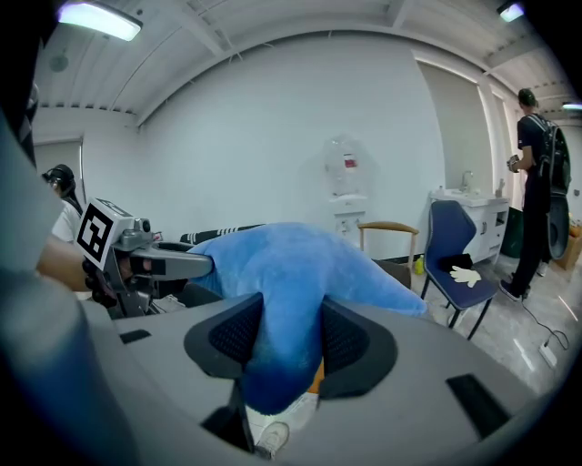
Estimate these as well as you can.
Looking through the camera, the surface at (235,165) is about 1.3 meters away.
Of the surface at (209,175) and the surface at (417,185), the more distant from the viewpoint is the surface at (209,175).
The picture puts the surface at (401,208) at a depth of 1.1 meters.
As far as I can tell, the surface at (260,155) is 1.2 meters from the camera.
